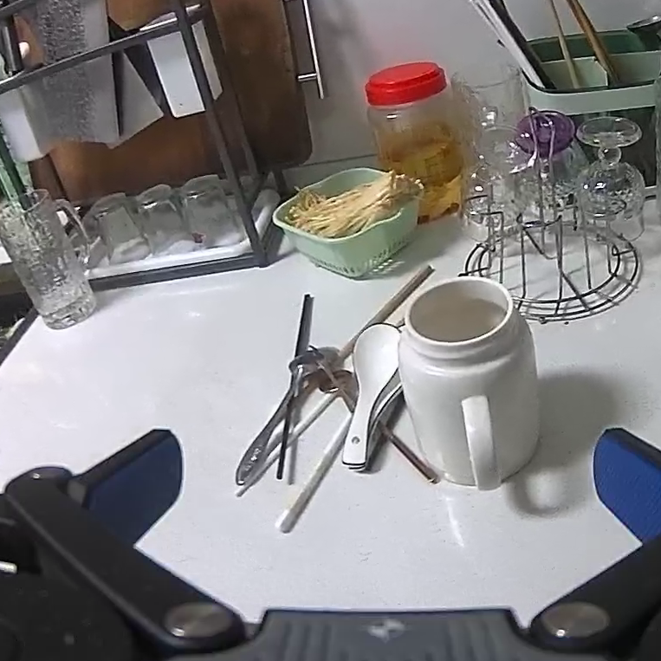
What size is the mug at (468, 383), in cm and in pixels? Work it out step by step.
True size ≈ 13.2 cm
Edge pixels: (459, 278), (478, 487)
Apparent size = √((478 − 459)² + (487 − 278)²) = 210 px
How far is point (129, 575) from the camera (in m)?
0.062
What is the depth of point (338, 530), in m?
0.409
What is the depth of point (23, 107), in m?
0.635
